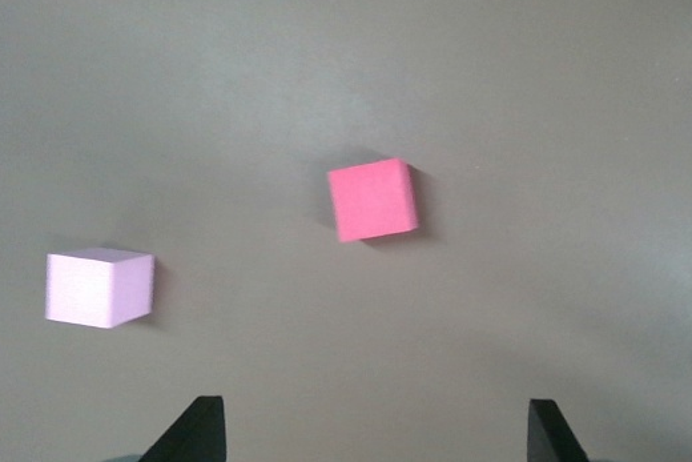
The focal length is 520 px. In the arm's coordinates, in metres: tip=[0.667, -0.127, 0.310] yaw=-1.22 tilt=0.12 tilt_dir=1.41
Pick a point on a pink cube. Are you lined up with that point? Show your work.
Pink cube: pixel (99, 286)
Where the gripper would land: (434, 290)
Offset right in the image ≈ -0.292 m
Offset up in the image ≈ 0.012 m
Image right, in the arm's axes = (cos(yaw), sin(yaw)) = (cos(-1.22), sin(-1.22)) = (0.344, -0.939)
Image up, in the arm's axes = (-sin(yaw), cos(yaw)) = (0.939, 0.344)
Move = offset right × image right + offset up × image up = -0.292 × (0.344, -0.939) + 0.012 × (0.939, 0.344) = (-0.089, 0.278) m
Goal = tip + move = (0.667, -0.127) + (-0.089, 0.278) = (0.578, 0.151) m
Distance to move = √((-0.089)² + 0.278²) = 0.292 m
Lined up (within 0.02 m)? 0.292 ≥ 0.02, so no
